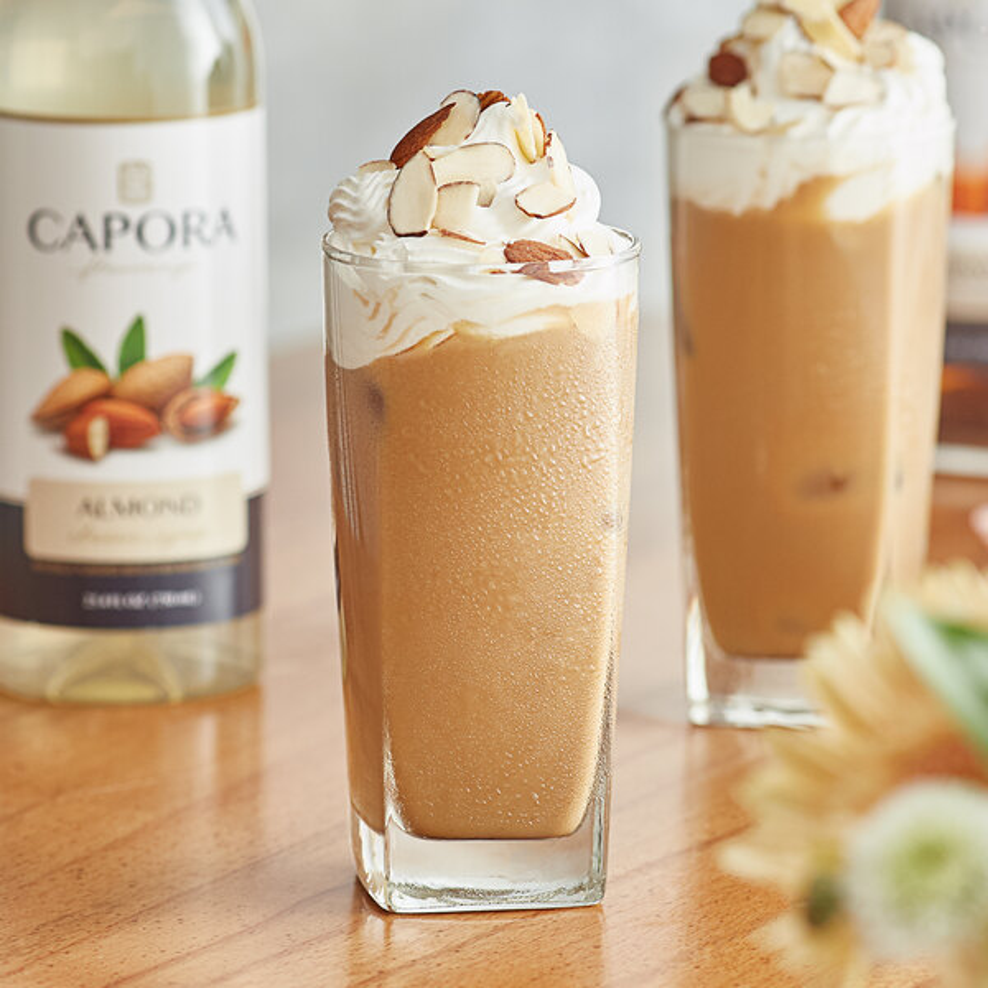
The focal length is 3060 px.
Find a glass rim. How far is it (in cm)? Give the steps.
Location: (481, 267)
Edges: (326, 257), (639, 254)
Apparent size = sqrt((639 - 326)**2 + (257 - 254)**2) = 313 px
True size ~ 7.3 cm
Depth = focal length * true size / apparent size = 3060 * 7.3 / 313 = 71.4 cm
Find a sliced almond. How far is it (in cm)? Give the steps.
Location: (476, 165)
Edges: (433, 168), (512, 160)
Apparent size = sqrt((512 - 433)**2 + (168 - 160)**2) = 79 px
True size ~ 1.9 cm
Depth = focal length * true size / apparent size = 3060 * 1.9 / 79 = 73.6 cm
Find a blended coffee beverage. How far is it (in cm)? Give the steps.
Location: (478, 480)
Edges: (478, 97), (478, 901)
Apparent size = 901 - 97 = 804 px
True size ~ 19.1 cm
Depth = focal length * true size / apparent size = 3060 * 19.1 / 804 = 72.7 cm
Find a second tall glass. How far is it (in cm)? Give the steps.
Location: (802, 397)
Edges: (763, 723), (832, 145)
Apparent size = sqrt((832 - 763)**2 + (723 - 145)**2) = 582 px
True size ~ 16.6 cm
Depth = focal length * true size / apparent size = 3060 * 16.6 / 582 = 87.3 cm
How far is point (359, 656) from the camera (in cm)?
74.7
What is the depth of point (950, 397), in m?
1.182
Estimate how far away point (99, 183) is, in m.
0.859
